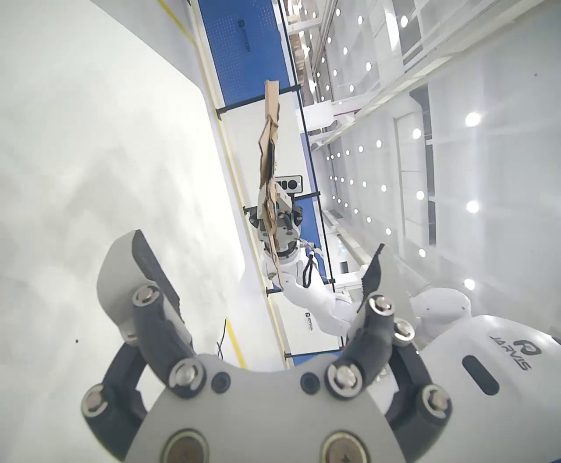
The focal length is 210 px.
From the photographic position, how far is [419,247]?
5081mm

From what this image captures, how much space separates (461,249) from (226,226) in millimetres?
5235

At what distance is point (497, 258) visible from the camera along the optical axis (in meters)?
3.34

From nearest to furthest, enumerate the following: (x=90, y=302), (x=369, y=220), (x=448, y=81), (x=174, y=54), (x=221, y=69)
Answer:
(x=90, y=302), (x=174, y=54), (x=221, y=69), (x=448, y=81), (x=369, y=220)

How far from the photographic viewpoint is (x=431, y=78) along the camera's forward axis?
12.521 ft

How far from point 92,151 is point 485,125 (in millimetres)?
5008

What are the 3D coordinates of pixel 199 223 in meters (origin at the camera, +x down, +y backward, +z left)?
(-0.026, -0.469, 0.153)

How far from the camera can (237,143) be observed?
2.97m

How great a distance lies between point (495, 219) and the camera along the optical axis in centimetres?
327.2

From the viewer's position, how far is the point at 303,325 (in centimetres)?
377.6

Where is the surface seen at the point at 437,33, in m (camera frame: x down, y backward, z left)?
(-3.262, -3.013, -2.741)

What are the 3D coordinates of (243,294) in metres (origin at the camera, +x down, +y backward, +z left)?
(0.710, -2.513, 0.289)

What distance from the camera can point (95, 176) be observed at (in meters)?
0.23

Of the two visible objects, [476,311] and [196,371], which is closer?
[196,371]

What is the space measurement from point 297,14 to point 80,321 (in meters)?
6.38

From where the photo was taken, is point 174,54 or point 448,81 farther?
point 448,81

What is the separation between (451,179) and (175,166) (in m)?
5.25

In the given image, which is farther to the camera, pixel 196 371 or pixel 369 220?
pixel 369 220

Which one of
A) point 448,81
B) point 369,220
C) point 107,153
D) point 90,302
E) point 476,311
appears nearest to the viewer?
point 90,302

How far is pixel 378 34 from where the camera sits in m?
4.08

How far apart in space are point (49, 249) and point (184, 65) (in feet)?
8.77

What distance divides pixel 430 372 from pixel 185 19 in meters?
3.65

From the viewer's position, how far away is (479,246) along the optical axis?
3.63 metres
